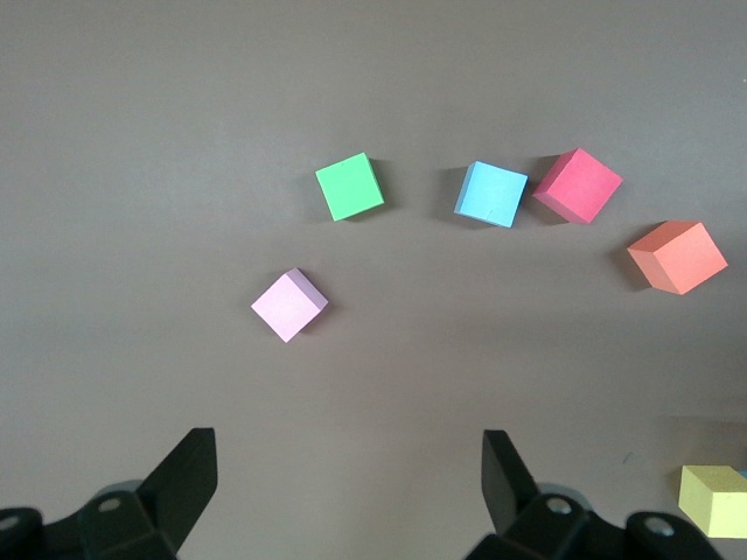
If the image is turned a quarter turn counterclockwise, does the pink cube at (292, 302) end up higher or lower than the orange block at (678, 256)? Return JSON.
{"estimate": "lower"}
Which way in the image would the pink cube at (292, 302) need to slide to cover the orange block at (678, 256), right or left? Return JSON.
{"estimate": "right"}
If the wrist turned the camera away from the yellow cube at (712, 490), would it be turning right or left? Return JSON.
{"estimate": "left"}
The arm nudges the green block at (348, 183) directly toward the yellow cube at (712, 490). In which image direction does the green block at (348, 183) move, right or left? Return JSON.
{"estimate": "right"}
